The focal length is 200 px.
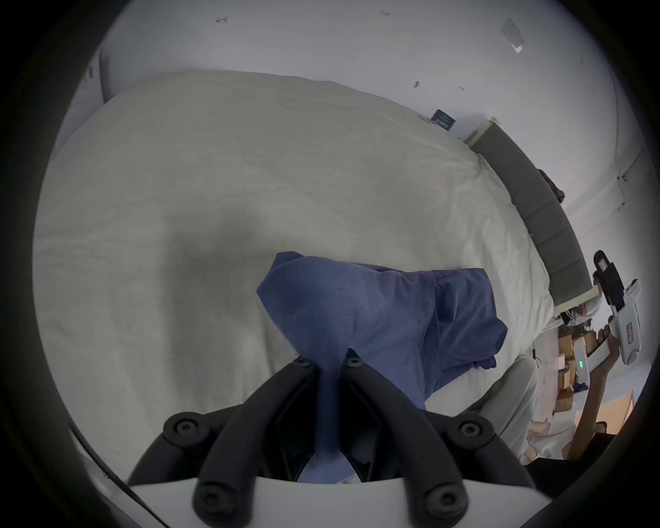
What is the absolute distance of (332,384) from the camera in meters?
0.09

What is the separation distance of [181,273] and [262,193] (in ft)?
0.48

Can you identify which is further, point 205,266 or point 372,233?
point 372,233

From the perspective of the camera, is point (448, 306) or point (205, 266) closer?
point (205, 266)

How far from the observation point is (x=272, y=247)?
0.723 ft

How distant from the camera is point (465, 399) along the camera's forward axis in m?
0.24

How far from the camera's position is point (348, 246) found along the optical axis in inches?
10.17

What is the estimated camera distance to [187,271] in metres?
0.17

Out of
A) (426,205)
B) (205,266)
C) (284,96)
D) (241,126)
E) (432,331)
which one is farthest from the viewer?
(284,96)

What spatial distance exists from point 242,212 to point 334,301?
17.4cm

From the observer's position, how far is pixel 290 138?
31.3cm

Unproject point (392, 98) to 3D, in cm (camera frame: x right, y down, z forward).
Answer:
(33.0, -88.4, 75.1)

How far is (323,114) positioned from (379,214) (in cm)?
33.6

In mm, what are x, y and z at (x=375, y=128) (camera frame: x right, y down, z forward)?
(129, -395, 465)

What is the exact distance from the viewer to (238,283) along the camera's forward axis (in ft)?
0.63

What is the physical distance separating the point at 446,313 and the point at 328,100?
65.7 centimetres

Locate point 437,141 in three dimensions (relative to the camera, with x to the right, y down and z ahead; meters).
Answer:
(0.461, -0.531, 0.649)

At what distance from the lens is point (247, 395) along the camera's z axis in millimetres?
151

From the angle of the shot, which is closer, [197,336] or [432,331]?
[197,336]

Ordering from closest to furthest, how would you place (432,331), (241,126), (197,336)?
(197,336) → (432,331) → (241,126)

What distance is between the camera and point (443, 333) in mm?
243

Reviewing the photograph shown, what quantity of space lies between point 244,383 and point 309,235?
0.18 metres

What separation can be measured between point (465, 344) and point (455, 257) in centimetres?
17.8
